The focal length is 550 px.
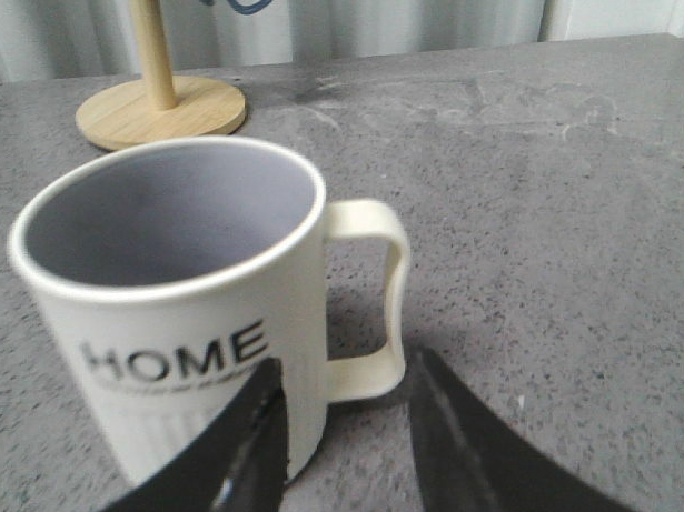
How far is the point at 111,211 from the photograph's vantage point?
0.575 feet

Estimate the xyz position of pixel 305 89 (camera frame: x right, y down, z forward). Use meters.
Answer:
(-0.033, -0.148, 0.484)

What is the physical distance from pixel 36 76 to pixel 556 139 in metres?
0.49

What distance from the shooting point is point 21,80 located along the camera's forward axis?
544 mm

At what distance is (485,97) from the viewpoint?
18.13 inches

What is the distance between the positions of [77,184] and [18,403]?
0.11 meters

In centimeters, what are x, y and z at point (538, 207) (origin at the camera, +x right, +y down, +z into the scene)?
(11.5, -2.9, 32.3)

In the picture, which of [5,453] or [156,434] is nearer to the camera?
[156,434]

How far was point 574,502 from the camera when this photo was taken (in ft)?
0.21

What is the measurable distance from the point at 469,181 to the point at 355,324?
0.484ft

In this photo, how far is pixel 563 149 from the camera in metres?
0.38

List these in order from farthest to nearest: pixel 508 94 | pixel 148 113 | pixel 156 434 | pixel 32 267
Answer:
1. pixel 508 94
2. pixel 148 113
3. pixel 156 434
4. pixel 32 267

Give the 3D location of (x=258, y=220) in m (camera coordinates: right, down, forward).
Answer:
(-0.029, -0.012, 0.191)

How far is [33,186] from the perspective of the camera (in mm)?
357

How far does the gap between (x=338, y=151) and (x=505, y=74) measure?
21.2cm

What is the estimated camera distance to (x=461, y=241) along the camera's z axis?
297 mm

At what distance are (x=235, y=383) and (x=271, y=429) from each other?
5.6cm

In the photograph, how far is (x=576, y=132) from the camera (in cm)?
40.1

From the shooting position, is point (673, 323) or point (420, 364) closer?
point (420, 364)

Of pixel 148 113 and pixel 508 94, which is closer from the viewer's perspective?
pixel 148 113

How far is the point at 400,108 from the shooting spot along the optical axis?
0.45 m

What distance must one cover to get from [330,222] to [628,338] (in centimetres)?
15.6

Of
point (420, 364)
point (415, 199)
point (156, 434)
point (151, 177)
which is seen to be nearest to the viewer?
point (420, 364)
